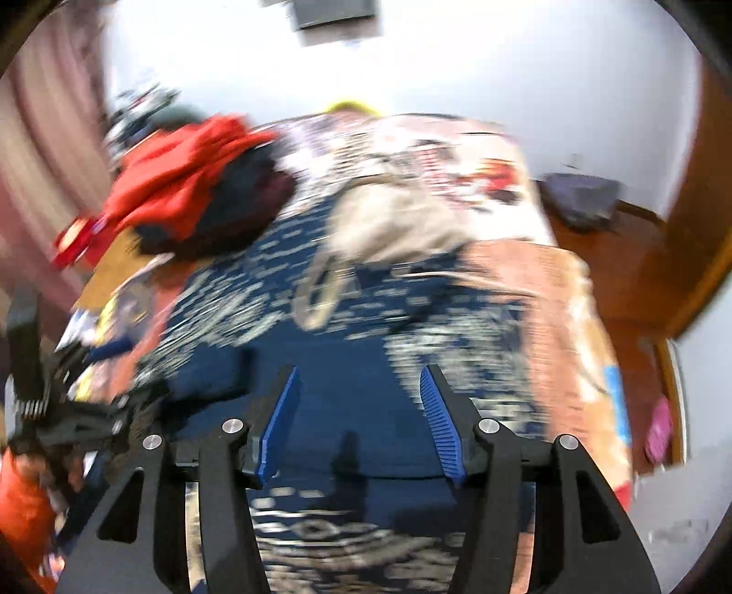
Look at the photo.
Looking at the point at (258, 269) and the point at (408, 299), the one further back is the point at (258, 269).
Along the camera's viewing axis, the point at (218, 193) is 13.4 inches out.
Measured in 3D, the distance from the point at (462, 253) to the point at (218, 193) is 14.0 inches.
Going straight from the point at (258, 269) to the point at (226, 332) covers 3.9 inches.
